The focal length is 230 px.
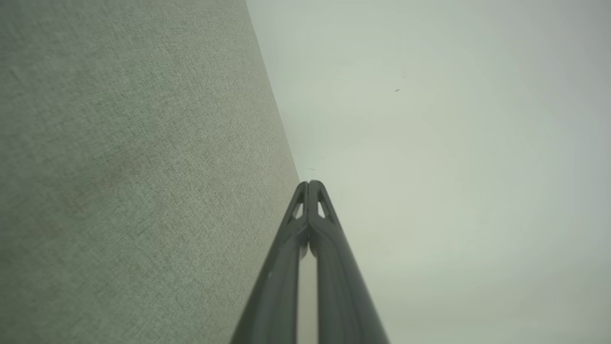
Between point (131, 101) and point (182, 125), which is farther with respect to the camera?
point (182, 125)

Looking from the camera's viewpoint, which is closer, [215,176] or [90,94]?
[90,94]

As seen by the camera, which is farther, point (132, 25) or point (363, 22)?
point (363, 22)

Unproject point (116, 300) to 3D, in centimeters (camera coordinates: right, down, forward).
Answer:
(-11.2, 7.0, 13.1)

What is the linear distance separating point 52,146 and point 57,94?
0.092 feet

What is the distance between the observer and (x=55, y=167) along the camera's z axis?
0.361 feet

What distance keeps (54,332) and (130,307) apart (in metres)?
0.038

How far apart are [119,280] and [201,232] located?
7.2cm

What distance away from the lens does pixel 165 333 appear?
6.19 inches

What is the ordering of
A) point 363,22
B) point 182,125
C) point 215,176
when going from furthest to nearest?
point 363,22, point 215,176, point 182,125

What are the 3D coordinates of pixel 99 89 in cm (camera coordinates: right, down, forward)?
(-12.4, -5.6, 13.3)

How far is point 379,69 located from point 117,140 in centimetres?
43.9

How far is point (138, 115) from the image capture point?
157 millimetres

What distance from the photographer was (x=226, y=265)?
8.94 inches

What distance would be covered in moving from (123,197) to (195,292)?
0.314ft

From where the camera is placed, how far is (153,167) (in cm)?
16.4

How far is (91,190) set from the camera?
12.5 cm

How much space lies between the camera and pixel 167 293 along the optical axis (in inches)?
6.40

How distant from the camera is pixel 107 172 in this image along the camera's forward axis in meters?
0.134

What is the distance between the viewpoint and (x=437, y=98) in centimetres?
45.7

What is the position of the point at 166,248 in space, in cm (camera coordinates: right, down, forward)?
(-10.1, 4.8, 16.6)

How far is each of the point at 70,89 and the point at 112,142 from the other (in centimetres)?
3.4

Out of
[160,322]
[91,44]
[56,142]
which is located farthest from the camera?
[160,322]
